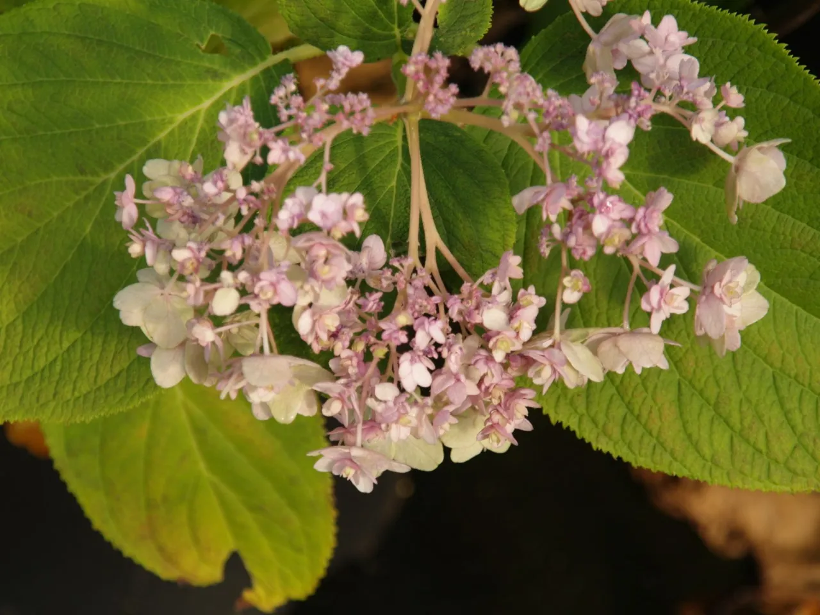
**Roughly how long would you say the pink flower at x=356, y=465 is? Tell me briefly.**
About 0.9 inches.

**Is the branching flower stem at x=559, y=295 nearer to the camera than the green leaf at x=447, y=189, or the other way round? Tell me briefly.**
Should be the branching flower stem.

